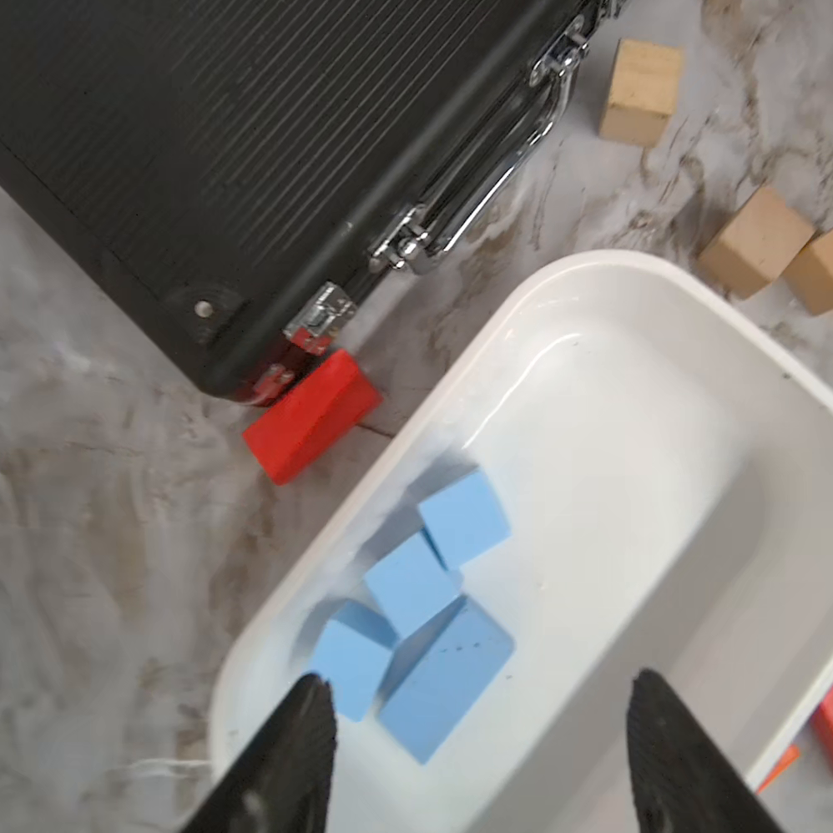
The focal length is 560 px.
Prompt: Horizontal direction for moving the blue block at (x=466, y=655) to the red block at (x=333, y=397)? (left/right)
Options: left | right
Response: left

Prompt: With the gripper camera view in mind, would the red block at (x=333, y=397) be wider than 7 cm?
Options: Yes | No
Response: No

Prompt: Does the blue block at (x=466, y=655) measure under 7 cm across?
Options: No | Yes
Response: Yes

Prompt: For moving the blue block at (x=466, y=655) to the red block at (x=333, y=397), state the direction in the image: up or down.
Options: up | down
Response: up

